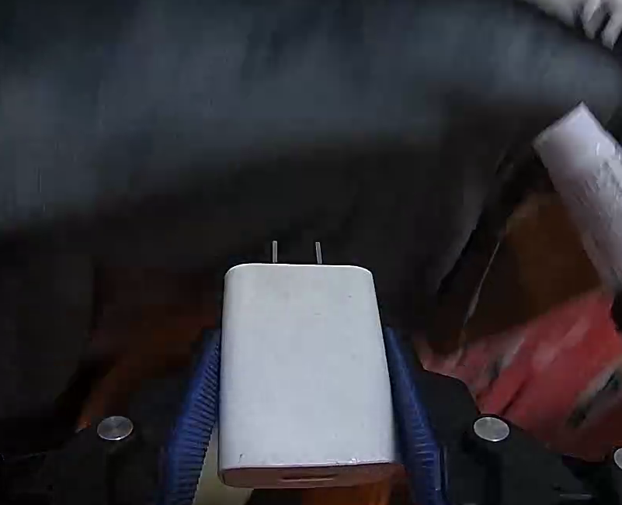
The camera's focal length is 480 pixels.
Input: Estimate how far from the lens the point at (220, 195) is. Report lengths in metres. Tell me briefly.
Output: Roughly 0.150m.
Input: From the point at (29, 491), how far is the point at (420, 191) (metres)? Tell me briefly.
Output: ~0.204m
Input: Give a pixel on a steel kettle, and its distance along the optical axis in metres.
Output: The camera can't see the steel kettle from here.
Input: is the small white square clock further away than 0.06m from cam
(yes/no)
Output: I can't spot any small white square clock.
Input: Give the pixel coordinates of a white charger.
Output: (307, 381)
